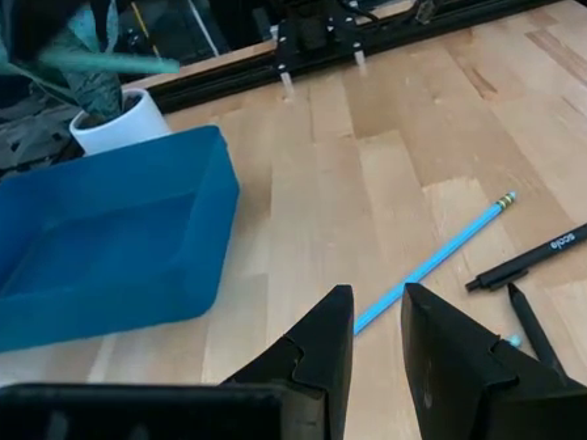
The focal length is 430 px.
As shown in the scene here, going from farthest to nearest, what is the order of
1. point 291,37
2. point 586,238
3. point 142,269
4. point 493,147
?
1. point 291,37
2. point 142,269
3. point 493,147
4. point 586,238

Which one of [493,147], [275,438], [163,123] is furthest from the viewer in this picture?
[163,123]

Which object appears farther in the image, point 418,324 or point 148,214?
point 148,214

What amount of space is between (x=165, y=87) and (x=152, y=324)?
454mm

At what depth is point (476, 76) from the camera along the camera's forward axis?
47.0 centimetres

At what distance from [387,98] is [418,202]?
190 millimetres

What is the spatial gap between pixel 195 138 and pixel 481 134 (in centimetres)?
28.2

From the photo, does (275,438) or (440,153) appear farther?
(440,153)

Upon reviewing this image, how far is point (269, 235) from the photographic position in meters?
0.387

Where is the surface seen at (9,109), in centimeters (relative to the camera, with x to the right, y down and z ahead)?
(-180.3, -70.6, 292.4)

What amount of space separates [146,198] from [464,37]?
454 millimetres

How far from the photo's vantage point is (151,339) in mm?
342

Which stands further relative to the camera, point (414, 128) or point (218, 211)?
point (414, 128)

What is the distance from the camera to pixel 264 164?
1.558ft

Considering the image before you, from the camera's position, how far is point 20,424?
0.038 m

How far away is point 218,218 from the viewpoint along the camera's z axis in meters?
0.374

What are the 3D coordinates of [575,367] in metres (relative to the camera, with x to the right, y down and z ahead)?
(0.158, 0.083, 0.219)

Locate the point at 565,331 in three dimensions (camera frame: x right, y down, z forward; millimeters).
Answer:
(163, 67, 235)

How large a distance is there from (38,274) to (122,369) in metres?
0.187

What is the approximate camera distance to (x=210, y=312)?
342 mm

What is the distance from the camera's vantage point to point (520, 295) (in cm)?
25.6

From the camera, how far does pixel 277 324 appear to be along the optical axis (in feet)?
1.022

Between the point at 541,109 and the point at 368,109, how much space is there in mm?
184
